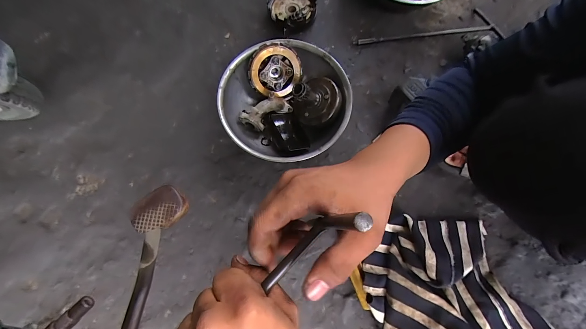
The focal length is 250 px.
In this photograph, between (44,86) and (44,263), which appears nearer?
(44,263)

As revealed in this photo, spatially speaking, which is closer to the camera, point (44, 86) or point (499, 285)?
point (499, 285)

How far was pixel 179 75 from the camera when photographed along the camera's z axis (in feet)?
1.97

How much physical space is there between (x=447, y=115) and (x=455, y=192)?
0.33 metres

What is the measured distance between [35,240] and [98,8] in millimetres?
609

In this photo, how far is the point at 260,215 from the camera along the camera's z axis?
0.19m

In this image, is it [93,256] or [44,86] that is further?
[44,86]

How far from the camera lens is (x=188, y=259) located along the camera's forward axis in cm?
51.7

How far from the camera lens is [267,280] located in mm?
188

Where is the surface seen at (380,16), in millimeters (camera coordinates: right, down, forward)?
(214, -362, 615)

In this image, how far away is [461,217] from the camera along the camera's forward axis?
19.86 inches

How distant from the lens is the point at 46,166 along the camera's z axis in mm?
572

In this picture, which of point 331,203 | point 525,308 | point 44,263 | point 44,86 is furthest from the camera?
point 44,86

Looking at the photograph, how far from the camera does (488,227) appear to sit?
0.49 meters

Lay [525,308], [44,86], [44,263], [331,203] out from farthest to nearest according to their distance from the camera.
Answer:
1. [44,86]
2. [44,263]
3. [525,308]
4. [331,203]

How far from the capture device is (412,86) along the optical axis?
0.50 m

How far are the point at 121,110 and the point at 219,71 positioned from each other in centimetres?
24.5

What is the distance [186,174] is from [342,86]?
0.39 metres

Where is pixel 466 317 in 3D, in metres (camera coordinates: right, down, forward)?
(0.307, 0.272, 0.448)

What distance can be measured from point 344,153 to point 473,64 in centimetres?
28.8

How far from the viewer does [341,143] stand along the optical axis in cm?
56.3

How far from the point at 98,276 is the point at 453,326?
677mm

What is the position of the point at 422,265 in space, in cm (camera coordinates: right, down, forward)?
(23.1, 18.2, 45.2)
